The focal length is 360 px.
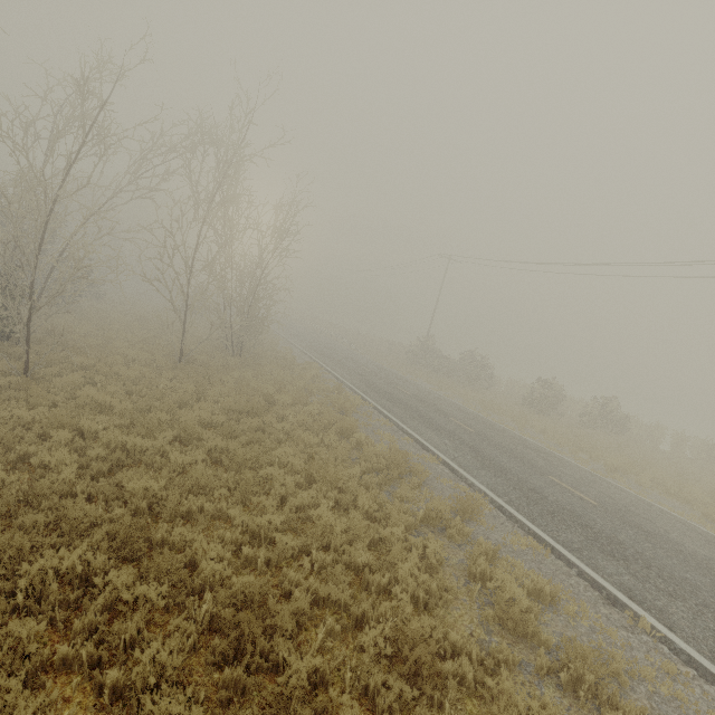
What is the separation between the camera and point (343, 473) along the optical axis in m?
9.76

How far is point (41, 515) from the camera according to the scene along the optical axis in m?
5.71

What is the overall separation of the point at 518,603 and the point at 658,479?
1468 cm

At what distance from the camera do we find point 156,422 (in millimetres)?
9594

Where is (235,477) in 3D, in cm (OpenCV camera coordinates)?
(-287, 281, 838)

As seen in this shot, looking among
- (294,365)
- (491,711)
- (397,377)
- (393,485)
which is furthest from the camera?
(397,377)

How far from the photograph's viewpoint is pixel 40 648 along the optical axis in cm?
415

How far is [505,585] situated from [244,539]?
15.5 feet

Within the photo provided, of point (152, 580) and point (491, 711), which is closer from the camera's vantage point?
point (491, 711)

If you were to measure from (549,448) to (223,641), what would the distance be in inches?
672

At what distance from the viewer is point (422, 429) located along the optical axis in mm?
15406

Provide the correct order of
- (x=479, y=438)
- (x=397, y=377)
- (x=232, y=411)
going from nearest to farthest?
(x=232, y=411) < (x=479, y=438) < (x=397, y=377)

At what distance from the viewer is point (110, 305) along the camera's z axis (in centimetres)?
2959

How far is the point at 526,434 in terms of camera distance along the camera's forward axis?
19.8m

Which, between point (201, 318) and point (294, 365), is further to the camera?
point (201, 318)

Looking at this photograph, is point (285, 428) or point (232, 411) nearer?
point (285, 428)

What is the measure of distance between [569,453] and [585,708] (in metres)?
14.8

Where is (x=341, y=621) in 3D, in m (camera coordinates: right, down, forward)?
(-0.24, 3.96, 5.35)

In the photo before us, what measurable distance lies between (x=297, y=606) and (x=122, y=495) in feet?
14.0

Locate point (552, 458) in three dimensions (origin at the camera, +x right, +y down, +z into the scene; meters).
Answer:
(8.39, 4.35, 15.39)

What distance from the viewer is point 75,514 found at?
6195 mm

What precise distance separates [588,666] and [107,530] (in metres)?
7.46

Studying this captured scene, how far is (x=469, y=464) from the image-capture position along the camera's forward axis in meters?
12.6
